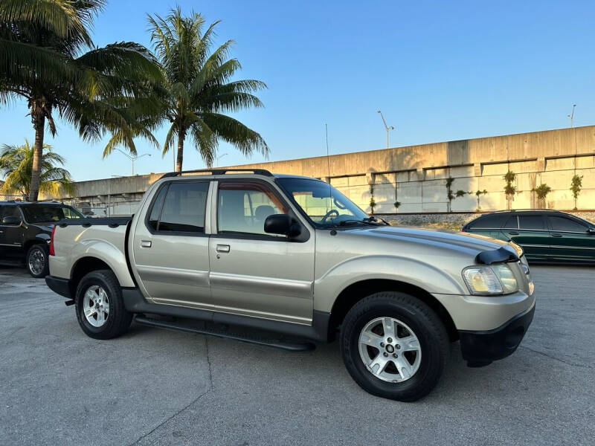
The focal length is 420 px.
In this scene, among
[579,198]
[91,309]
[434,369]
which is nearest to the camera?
[434,369]

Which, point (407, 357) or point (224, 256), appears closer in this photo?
point (407, 357)

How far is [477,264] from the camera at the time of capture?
10.00ft

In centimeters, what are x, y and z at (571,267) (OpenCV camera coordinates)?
(691, 113, 1047)

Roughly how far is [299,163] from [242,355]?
872 inches

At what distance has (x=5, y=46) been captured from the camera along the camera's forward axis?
11.9m

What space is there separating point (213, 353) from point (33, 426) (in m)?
1.72

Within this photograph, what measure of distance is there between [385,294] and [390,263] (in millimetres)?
256

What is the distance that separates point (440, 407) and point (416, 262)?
1.08 m

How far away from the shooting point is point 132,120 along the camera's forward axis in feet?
53.1

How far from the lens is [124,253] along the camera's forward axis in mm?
4652

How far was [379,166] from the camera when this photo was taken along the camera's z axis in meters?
23.9

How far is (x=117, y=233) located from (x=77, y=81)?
11049 millimetres

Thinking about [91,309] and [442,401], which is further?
[91,309]

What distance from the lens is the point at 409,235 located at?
3.54 m

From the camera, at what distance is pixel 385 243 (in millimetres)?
3316

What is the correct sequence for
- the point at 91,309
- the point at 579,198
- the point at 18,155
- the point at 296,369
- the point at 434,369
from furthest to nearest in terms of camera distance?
1. the point at 18,155
2. the point at 579,198
3. the point at 91,309
4. the point at 296,369
5. the point at 434,369

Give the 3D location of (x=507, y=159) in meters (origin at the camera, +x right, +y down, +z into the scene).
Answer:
(10.27, -3.11, 20.30)

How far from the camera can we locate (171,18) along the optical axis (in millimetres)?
18906

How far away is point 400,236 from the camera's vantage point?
349 centimetres

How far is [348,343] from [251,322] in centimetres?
96

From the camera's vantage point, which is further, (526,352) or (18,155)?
(18,155)

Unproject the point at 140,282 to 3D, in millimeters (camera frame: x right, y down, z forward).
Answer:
(-1709, 646, 4535)
